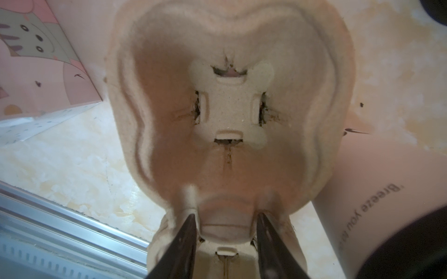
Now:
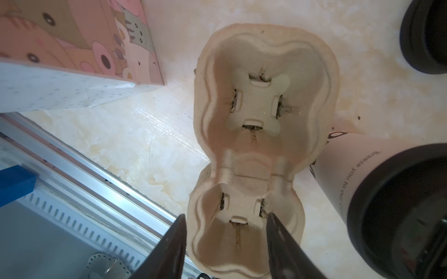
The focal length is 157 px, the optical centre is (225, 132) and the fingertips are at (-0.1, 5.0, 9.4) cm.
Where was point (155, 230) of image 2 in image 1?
[138, 261]
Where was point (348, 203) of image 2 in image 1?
[353, 273]
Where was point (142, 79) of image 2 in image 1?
[49, 106]
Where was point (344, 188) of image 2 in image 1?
[343, 241]
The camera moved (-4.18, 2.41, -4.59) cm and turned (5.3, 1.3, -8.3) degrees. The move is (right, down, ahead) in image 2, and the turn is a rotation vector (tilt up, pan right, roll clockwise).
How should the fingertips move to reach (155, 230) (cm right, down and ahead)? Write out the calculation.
Same point in image 1: (138, 261)
Lens distortion: small
Without the rotation = (138, 261) rotated by (-5.3, -1.3, 8.3) degrees = (105, 273)
Shift in x = 105 − 155 = -50 px
Pixels from centre = 105 − 225 = -120 px
Depth = (focal length × move right − pixels from centre × move ahead) ÷ shift = (157 × (-4.18) − (-120) × (-4.59)) ÷ (-50) = (-656.26 − 550.8) ÷ (-50) = -1207.06 ÷ (-50) = 24.1 cm
Right of the camera ≈ -10.9 cm
Down from the camera ≈ 14.2 cm
From the fingertips = (right, down, depth) − fingertips = (-10.9, 14.2, 24.1) − (-0.1, 5.0, 9.4) = (-10.8, 9.2, 14.7) cm
Would the fingertips close on that exact spot? no
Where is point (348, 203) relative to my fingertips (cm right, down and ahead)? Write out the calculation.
Same point in image 1: (353, 273)
Lens distortion: small
Without the rotation = (353, 273) rotated by (-5.3, -1.3, 8.3) degrees = (335, 318)
Shift in y = 318 − 203 = 115 px
Pixels from centre = 318 − 132 = 186 px
Depth = (focal length × move down − pixels from centre × move ahead) ÷ shift = (157 × 2.41 − 186 × (-4.59)) ÷ 115 = (378.37 − (-853.74)) ÷ 115 = 1232.11 ÷ 115 = 10.7 cm
Right of the camera ≈ 8.4 cm
Down from the camera ≈ 4.5 cm
From the fingertips = (right, down, depth) − fingertips = (8.4, 4.5, 10.7) − (-0.1, 5.0, 9.4) = (8.5, -0.5, 1.3) cm
Would the fingertips close on that exact spot? no
